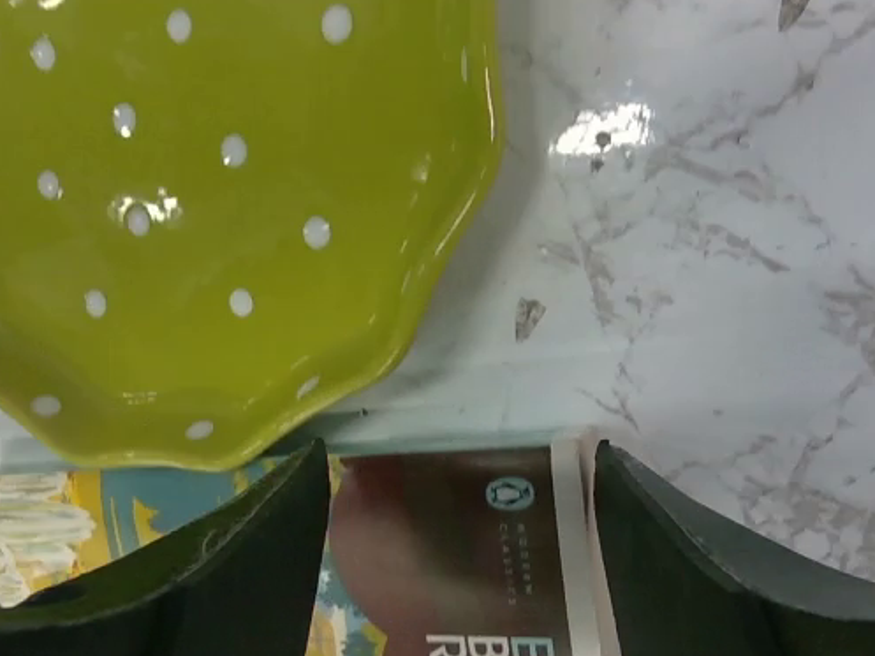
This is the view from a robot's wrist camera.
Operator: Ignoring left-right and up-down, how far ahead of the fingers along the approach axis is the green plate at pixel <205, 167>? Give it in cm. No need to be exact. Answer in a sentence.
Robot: Only counting the approach direction, the green plate at pixel <205, 167> is forward of the fingertip plane by 7 centimetres.
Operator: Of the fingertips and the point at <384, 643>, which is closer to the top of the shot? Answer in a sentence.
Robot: The fingertips are nearer the top of the shot than the point at <384, 643>.
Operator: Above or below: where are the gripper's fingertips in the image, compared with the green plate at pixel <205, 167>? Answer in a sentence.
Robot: In the image, the gripper's fingertips are below the green plate at pixel <205, 167>.
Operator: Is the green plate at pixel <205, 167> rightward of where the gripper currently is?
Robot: no
